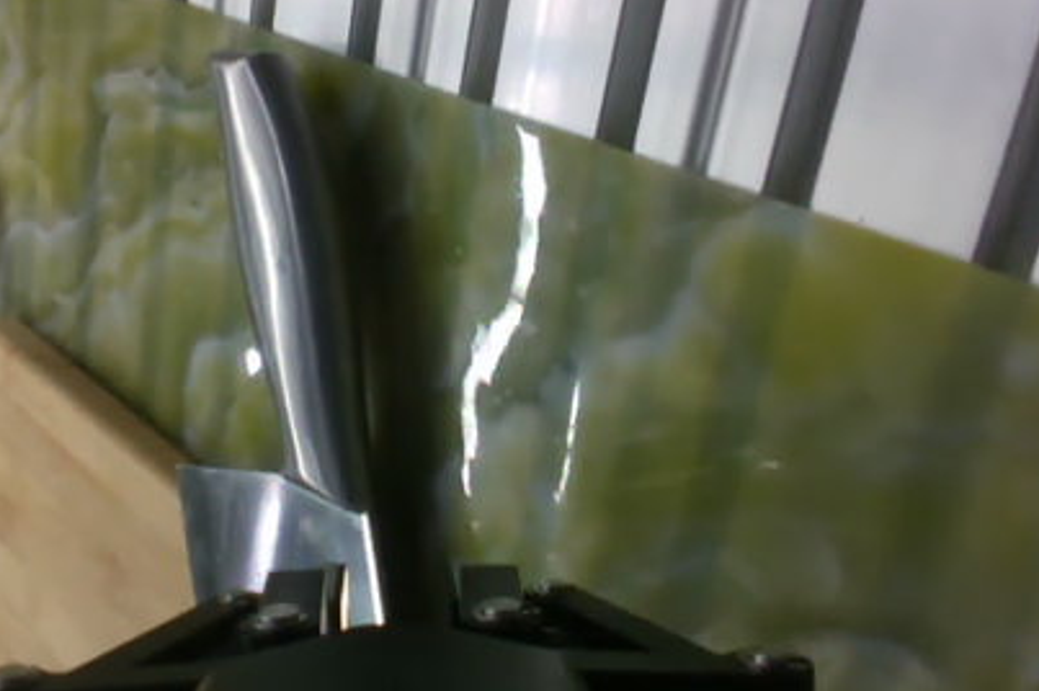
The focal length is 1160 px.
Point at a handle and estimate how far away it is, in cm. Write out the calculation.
Location: (274, 171)
Opposite edges: (253, 56), (336, 502)
Span in the image = √((336 - 253)² + (502 - 56)²) = 454 px
Physical span ≈ 11.3 cm
Distance = focal length · physical span / span in the image = 1160 · 11.3 / 454 = 28.9 cm
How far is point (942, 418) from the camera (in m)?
0.207
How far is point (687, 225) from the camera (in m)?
0.237
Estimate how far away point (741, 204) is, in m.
0.228
